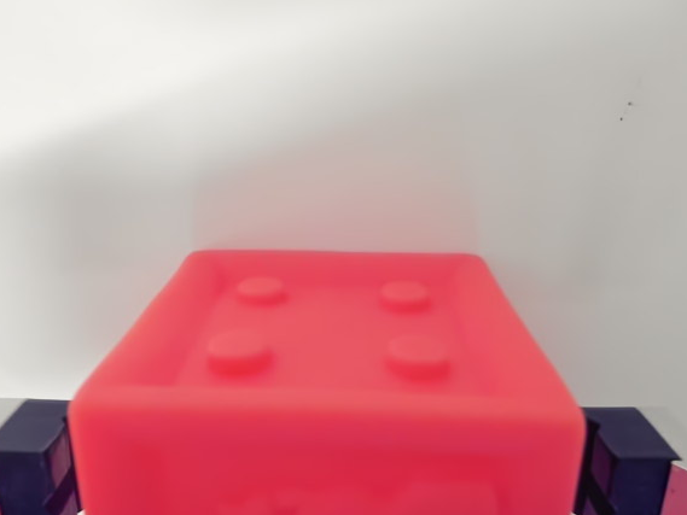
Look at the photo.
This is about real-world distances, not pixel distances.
How far are the spot at (341, 290) and the spot at (604, 121) from each other? Round it. Don't use digits.
Five centimetres
From the camera, how far is the spot at (341, 290)? Round it. Don't use digits.
Ten centimetres
how far the spot at (651, 320) from the spot at (488, 124)
Round it. Don't use digits.
Five centimetres
Distance from camera to the spot at (301, 64): does it exceed 5.3 centimetres? Answer yes or no.
Yes
Given 5 centimetres, is the spot at (159, 215) nearer the camera than that? Answer yes or no.
No
What's the range from the camera to the spot at (604, 121)? Round it. Don't use digits.
Eleven centimetres
How far does the spot at (50, 191) lie from the point of view of this shot? Round it. Don't use digits.
Eleven centimetres
